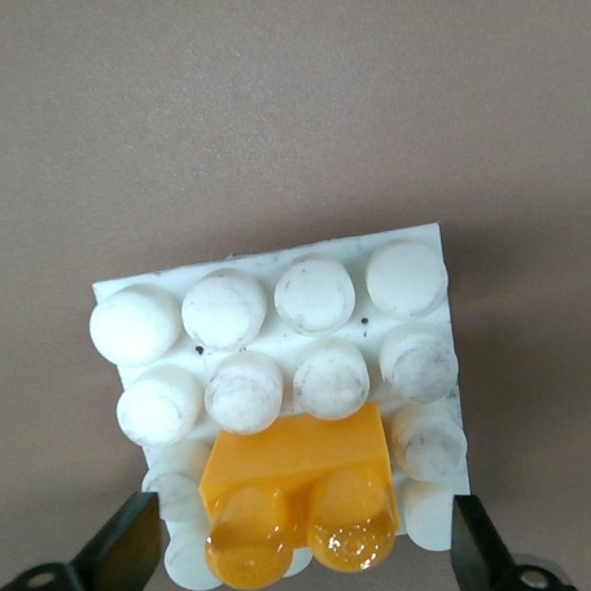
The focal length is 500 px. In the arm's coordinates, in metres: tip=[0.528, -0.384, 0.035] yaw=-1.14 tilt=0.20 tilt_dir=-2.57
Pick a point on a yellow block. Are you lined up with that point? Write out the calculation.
Yellow block: pixel (298, 498)
Going straight down, the gripper lands at: (308, 506)
Error right in the picture ≈ -0.002 m
Error up in the picture ≈ 0.005 m
Picture right, in the arm's axes = (cos(yaw), sin(yaw)) = (cos(-1.14), sin(-1.14)) = (0.418, -0.909)
Picture up, in the arm's axes = (-sin(yaw), cos(yaw)) = (0.909, 0.418)
Move = error right · picture right + error up · picture up = -0.002 · (0.418, -0.909) + 0.005 · (0.909, 0.418) = (0.004, 0.004) m
Goal = tip + move = (0.528, -0.384) + (0.004, 0.004) = (0.532, -0.380) m
Length of the move = √(0.004² + 0.004²) = 0.006 m
Lined up (within 0.02 m)? 0.006 < 0.02, so yes
